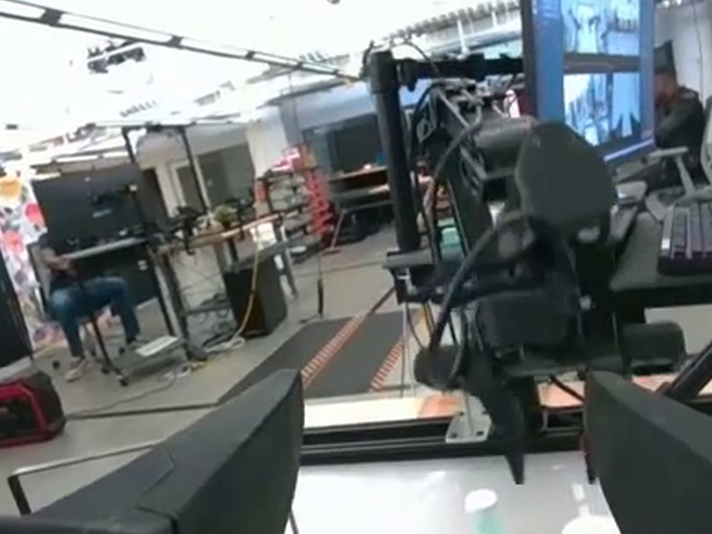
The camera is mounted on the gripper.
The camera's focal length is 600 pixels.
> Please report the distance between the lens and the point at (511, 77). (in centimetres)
Roughly 113.8 cm from the viewpoint.
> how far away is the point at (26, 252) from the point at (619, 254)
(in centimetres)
Roughly 450.5 cm.
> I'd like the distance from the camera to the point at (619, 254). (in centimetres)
105.1 cm.
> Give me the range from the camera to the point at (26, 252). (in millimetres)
Maybe 4505 mm.
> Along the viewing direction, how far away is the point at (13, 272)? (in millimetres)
Estimated at 4490 mm.
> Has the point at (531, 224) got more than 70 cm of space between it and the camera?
No
